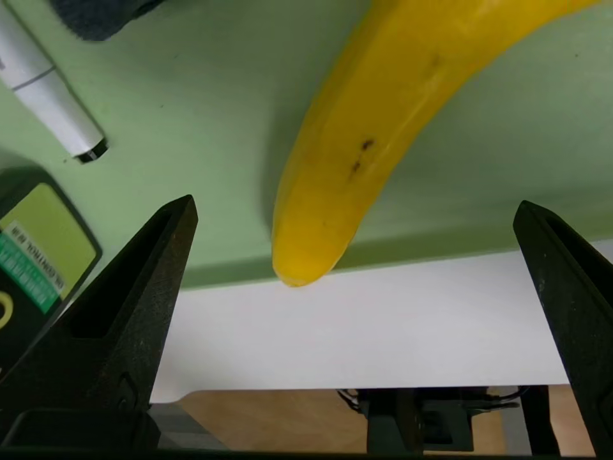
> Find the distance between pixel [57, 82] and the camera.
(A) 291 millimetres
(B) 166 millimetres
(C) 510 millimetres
B
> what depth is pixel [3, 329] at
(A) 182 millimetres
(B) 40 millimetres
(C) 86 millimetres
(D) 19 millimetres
A
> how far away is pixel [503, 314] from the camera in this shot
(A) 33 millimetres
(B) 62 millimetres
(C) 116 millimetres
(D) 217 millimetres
D
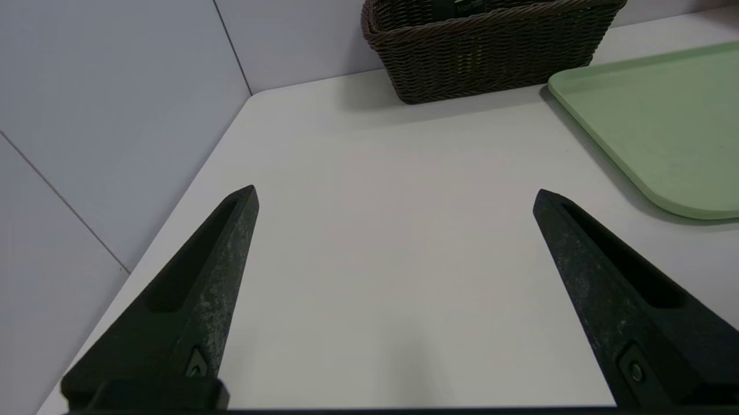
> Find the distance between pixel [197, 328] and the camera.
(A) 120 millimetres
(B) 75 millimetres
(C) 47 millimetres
B
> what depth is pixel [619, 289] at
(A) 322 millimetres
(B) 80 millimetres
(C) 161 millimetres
B
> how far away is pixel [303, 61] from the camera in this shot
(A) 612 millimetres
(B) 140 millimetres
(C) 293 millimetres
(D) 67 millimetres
A
